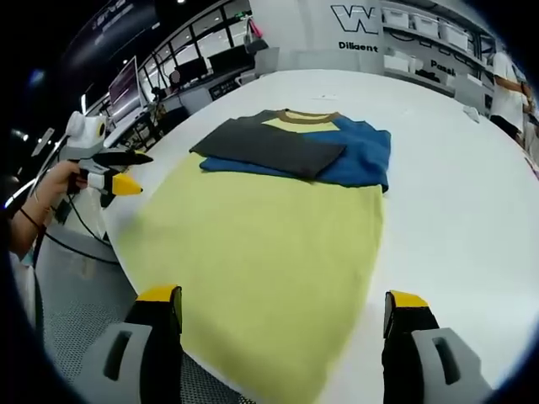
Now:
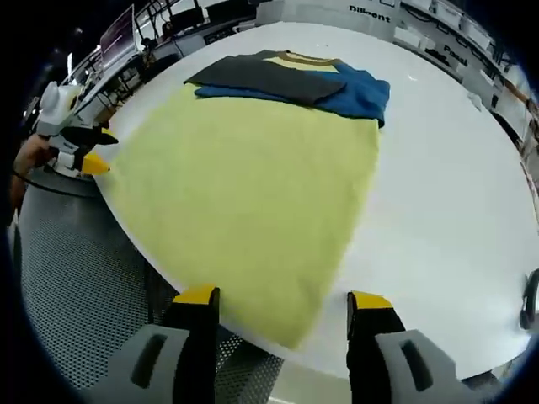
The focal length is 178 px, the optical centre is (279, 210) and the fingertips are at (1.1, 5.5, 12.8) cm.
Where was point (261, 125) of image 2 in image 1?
[265, 207]
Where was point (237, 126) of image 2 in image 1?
[242, 209]
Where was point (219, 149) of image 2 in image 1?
[226, 234]
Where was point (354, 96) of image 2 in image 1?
[355, 158]
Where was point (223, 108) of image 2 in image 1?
[228, 184]
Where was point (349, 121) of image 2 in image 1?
[352, 191]
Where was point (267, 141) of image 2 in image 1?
[271, 226]
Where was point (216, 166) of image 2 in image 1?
[224, 252]
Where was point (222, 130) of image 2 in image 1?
[228, 213]
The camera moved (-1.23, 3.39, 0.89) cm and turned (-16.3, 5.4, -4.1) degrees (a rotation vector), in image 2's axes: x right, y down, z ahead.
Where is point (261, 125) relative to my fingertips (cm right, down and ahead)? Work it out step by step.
In image 1: (265, 207)
Lens distortion: too large to triangulate
Depth: about 18.1 cm
Right of the camera: about -2.0 cm
Down from the camera: about -9.4 cm
From the fingertips = (right, down, depth) - fingertips = (-2.0, -9.4, 18.1) - (1.1, 5.5, 12.8) = (-3.1, -14.9, 5.3) cm
Between the fingers? no
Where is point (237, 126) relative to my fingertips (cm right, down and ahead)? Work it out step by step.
In image 1: (242, 209)
Lens distortion: too large to triangulate
Depth: about 18.4 cm
Right of the camera: about -4.7 cm
Down from the camera: about -9.6 cm
From the fingertips = (right, down, depth) - fingertips = (-4.7, -9.6, 18.4) - (1.1, 5.5, 12.8) = (-5.8, -15.1, 5.6) cm
Between the fingers? no
